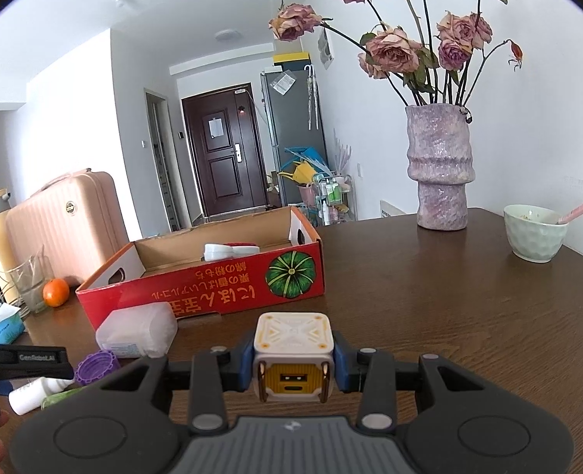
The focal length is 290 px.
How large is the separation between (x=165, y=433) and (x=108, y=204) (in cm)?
62.3

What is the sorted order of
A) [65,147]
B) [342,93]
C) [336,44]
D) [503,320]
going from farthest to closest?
1. [65,147]
2. [342,93]
3. [336,44]
4. [503,320]

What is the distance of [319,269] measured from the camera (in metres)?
0.331

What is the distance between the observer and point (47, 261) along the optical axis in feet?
1.539

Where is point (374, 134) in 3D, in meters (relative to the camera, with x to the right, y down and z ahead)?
(0.436, -0.551, 1.426)

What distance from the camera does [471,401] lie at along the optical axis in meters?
0.052

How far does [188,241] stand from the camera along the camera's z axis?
0.522m

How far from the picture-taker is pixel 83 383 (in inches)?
7.99

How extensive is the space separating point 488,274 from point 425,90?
12.53 inches

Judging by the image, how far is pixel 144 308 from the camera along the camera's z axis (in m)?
0.290

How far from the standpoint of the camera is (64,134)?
2.202 metres

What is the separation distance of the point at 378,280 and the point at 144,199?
3004mm

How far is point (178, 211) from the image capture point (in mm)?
3863

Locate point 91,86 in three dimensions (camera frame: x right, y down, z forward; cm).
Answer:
(-200.5, -159.6, 210.1)

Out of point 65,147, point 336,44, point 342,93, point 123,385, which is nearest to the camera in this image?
point 123,385

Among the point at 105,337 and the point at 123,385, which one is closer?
the point at 123,385

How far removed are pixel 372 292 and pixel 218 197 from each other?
465.0 centimetres

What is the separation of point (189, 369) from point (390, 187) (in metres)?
1.390

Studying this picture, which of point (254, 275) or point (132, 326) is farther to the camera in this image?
point (254, 275)

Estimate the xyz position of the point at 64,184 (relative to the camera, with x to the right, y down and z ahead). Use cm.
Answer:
(-44.9, -12.0, 43.5)

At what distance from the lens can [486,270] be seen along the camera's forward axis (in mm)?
329

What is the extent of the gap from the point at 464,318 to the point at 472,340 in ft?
0.115

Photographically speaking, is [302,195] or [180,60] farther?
[180,60]
